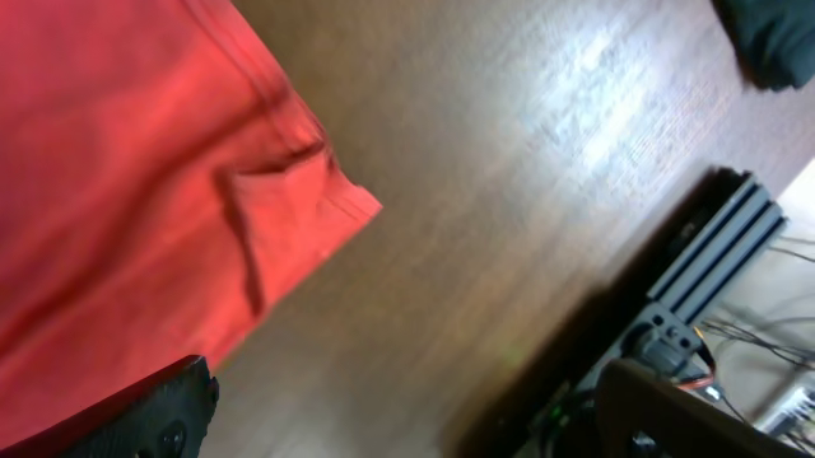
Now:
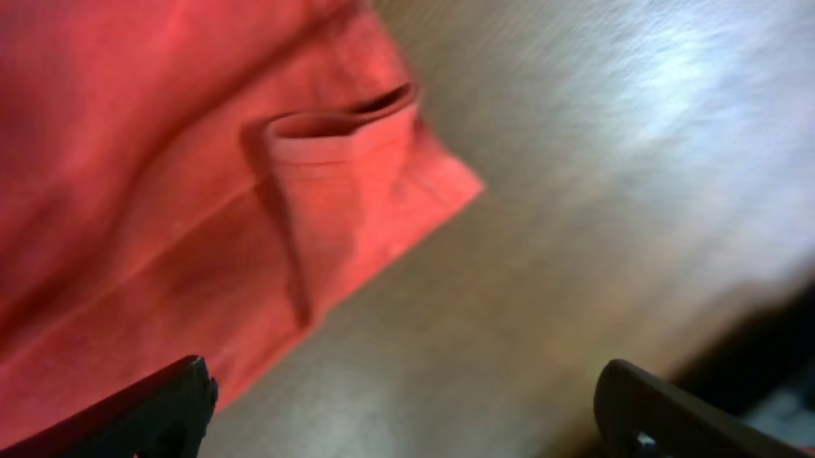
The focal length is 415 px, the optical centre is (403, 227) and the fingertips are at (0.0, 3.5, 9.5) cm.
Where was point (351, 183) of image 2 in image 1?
[287, 205]
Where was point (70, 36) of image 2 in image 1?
[96, 113]
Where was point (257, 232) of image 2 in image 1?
[223, 242]
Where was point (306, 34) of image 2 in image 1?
[254, 111]
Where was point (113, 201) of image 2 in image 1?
[119, 221]
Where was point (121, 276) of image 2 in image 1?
[125, 275]
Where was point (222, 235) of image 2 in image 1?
[197, 245]
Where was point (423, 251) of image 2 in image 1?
[345, 255]
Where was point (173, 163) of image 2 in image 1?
[163, 193]
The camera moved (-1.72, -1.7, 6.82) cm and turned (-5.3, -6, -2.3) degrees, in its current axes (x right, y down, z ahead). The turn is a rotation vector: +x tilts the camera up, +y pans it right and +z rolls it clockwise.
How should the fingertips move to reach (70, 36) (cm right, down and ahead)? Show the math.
Match in image 1: (96, 113)
Lens distortion: small
Corrected for the turn = (96, 113) rotated by (5.3, 6, 2.3) degrees = (156, 69)
Parallax in x = 156 - 70 = 86 px
Pixels from centre = 156 - 403 = -247 px
Depth = (focal length * move right - pixels from centre * move ahead) / parallax = (415 * (-1.72) - (-247) * 6.82) / 86 = (-713.8 - (-1684.54)) / 86 = 970.74 / 86 = 11.3 cm
Right of the camera = (x - centre x) * depth / focal length = (70 - 403) * 11.3 / 415 = -9.1 cm
Down from the camera = (y - centre y) * depth / focal length = (36 - 227) * 11.3 / 415 = -5.2 cm
Offset = (right, down, depth) - fingertips = (-9.1, -5.2, 11.3) - (0.0, 3.5, 9.5) = (-9.1, -8.7, 1.8) cm
Between the fingers? no
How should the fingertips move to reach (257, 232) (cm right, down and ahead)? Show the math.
Match in image 1: (223, 242)
Lens distortion: small
Corrected for the turn = (223, 242) rotated by (5.3, 6, 2.3) degrees = (273, 198)
Parallax in y = 198 - 232 = -34 px
Pixels from centre = 198 - 227 = -29 px
Depth = (focal length * move down - pixels from centre * move ahead) / parallax = (415 * (-1.7) - (-29) * 6.82) / (-34) = (-705.5 - (-197.78)) / (-34) = -507.72 / (-34) = 14.9 cm
Right of the camera = (x - centre x) * depth / focal length = (257 - 403) * 14.9 / 415 = -5.2 cm
Down from the camera = (y - centre y) * depth / focal length = (232 - 227) * 14.9 / 415 = 0.2 cm
Offset = (right, down, depth) - fingertips = (-5.2, 0.2, 14.9) - (0.0, 3.5, 9.5) = (-5.2, -3.3, 5.4) cm
Between the fingers? no
